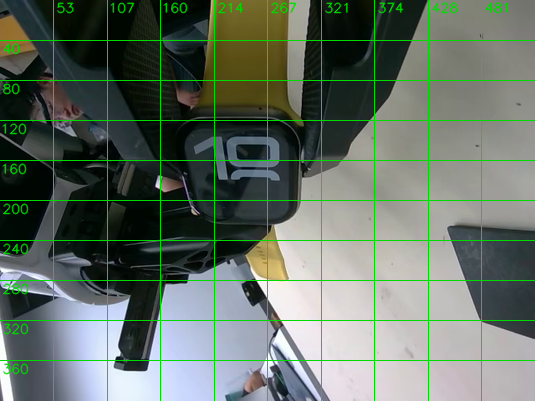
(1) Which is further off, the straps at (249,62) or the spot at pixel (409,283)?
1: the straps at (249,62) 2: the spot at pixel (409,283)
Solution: 2: the spot at pixel (409,283)
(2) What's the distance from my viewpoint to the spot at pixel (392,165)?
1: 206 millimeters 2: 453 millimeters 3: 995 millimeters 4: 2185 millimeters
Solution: 1: 206 millimeters
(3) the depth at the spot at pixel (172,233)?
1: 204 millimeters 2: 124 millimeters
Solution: 2: 124 millimeters
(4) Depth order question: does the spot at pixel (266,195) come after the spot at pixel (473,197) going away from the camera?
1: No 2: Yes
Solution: 1: No
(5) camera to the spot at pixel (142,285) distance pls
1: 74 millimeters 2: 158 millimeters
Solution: 2: 158 millimeters
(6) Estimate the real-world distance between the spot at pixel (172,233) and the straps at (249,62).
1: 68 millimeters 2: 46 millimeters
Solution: 1: 68 millimeters
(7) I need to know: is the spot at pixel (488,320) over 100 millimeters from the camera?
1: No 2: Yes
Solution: 2: Yes
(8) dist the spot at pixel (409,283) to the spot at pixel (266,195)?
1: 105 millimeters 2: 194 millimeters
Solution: 2: 194 millimeters
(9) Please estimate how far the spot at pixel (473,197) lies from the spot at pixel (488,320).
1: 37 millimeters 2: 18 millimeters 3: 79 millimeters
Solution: 3: 79 millimeters
